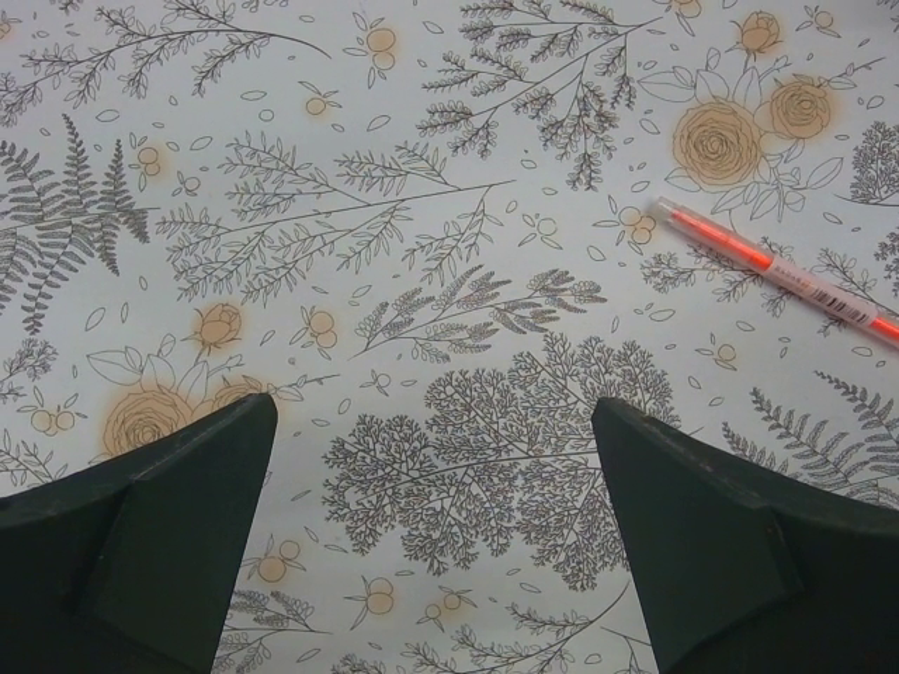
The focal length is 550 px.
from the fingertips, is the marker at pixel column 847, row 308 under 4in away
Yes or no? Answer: no
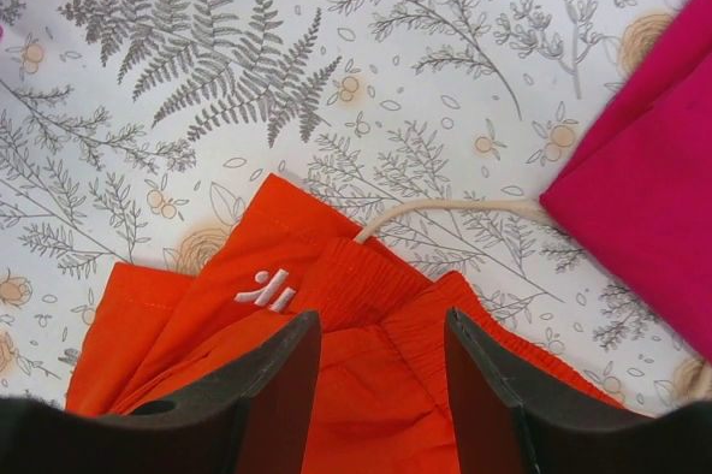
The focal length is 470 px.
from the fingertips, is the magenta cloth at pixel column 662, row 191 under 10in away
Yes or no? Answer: yes
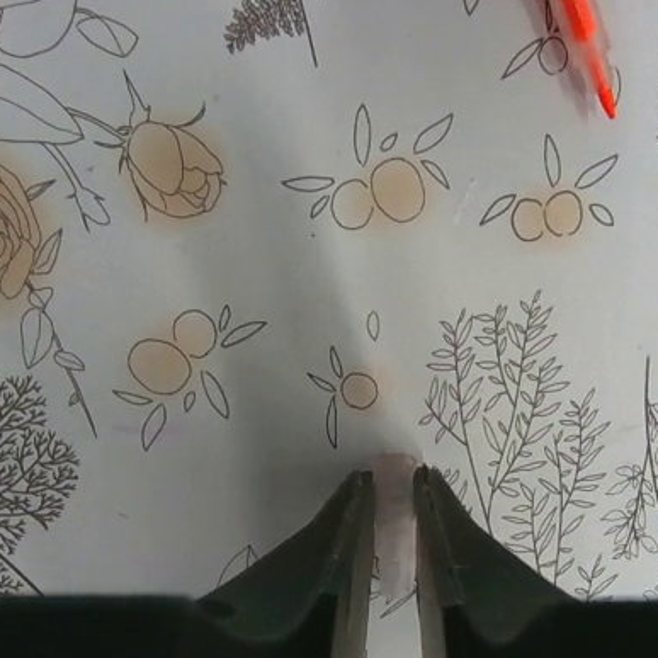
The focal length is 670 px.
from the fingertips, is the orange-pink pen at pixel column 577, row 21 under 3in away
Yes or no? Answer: no
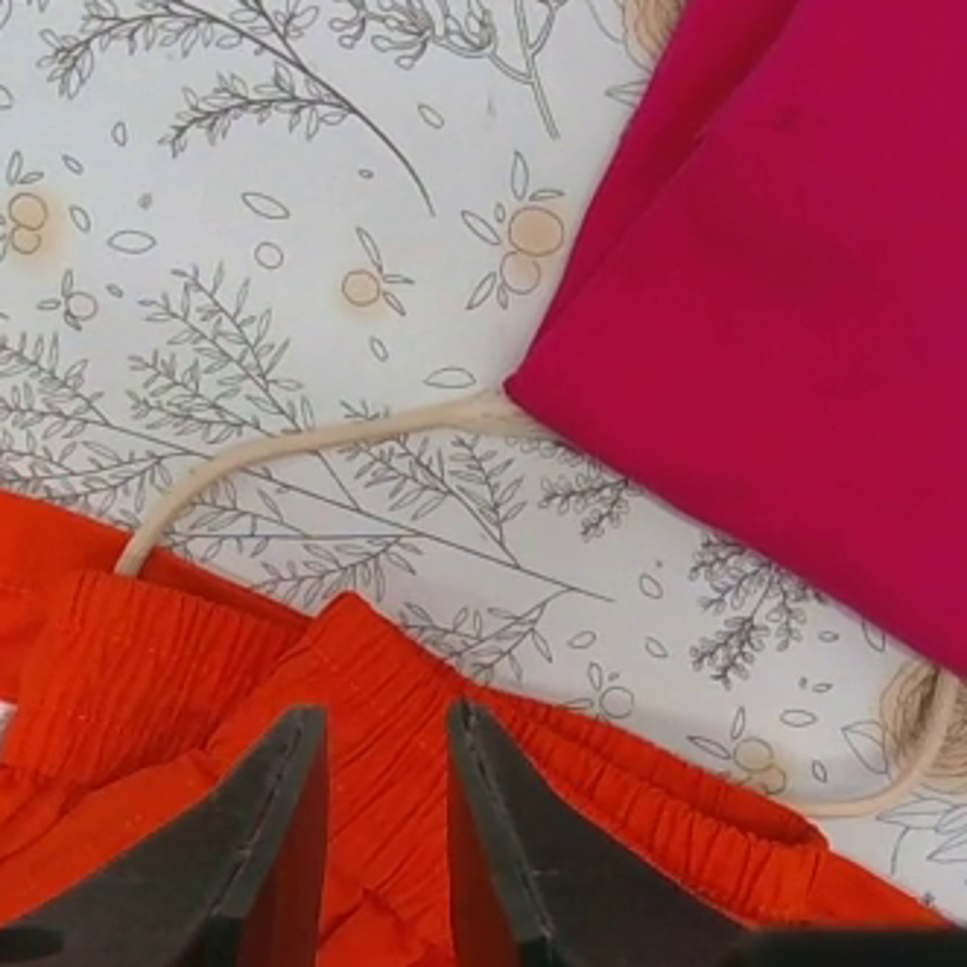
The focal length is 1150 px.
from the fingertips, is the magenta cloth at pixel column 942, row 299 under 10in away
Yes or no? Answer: yes
